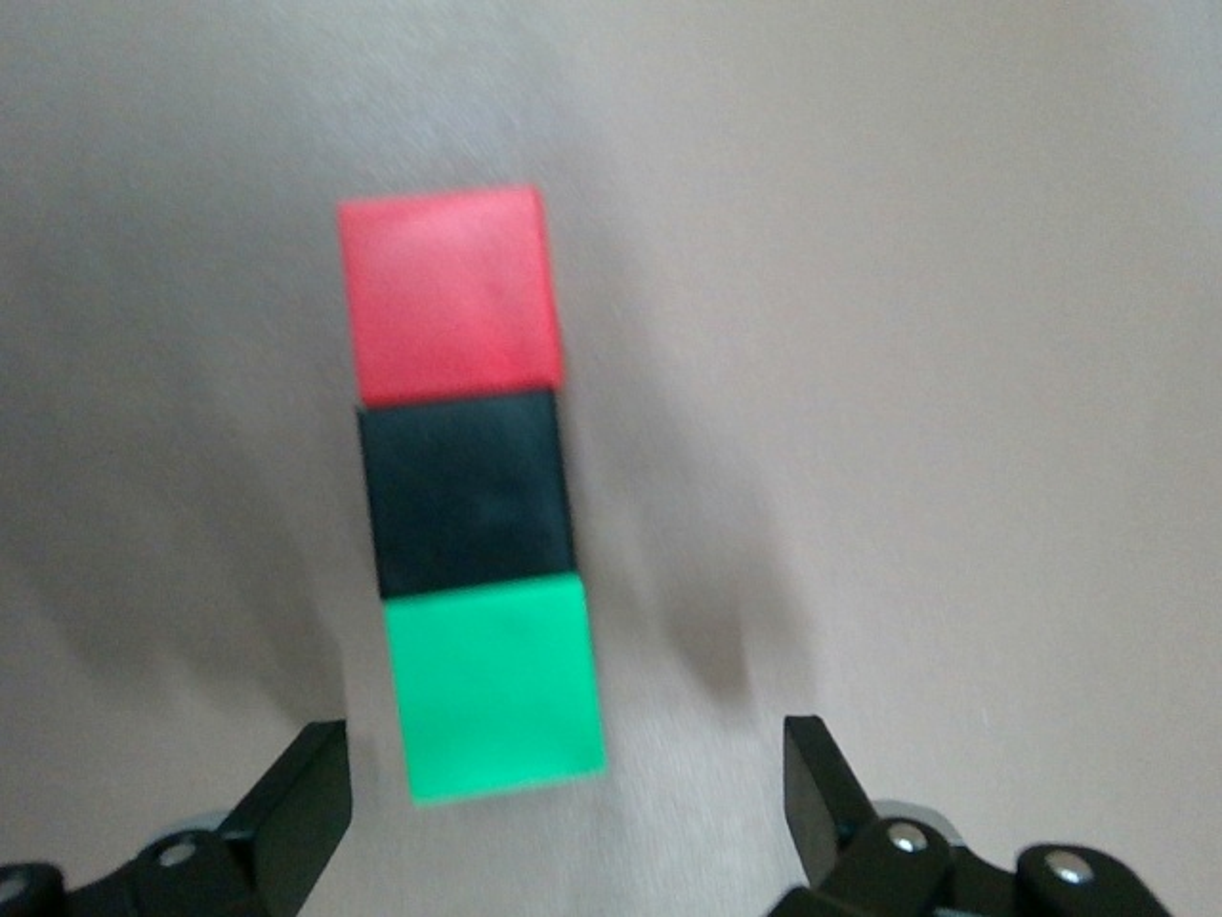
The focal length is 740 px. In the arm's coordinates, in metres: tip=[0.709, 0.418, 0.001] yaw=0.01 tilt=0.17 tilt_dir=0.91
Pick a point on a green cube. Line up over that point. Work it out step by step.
Green cube: pixel (489, 660)
Going straight down, the gripper lands at: (566, 728)
Offset right in the image ~ -0.015 m
Offset up in the image ~ 0.025 m
Image right, in the arm's axes = (cos(yaw), sin(yaw)) = (cos(0.01), sin(0.01)) = (1.000, 0.010)
Image up, in the arm's axes = (-sin(yaw), cos(yaw)) = (-0.010, 1.000)
Move = offset right * image right + offset up * image up = -0.015 * (1.000, 0.010) + 0.025 * (-0.010, 1.000) = (-0.015, 0.025) m
New position = tip + move = (0.709, 0.418) + (-0.015, 0.025) = (0.694, 0.443) m
Length of the move = sqrt((-0.015)**2 + 0.025**2) = 0.029 m
Lined up before the move (within 0.02 m)? 0.029 >= 0.02, so no
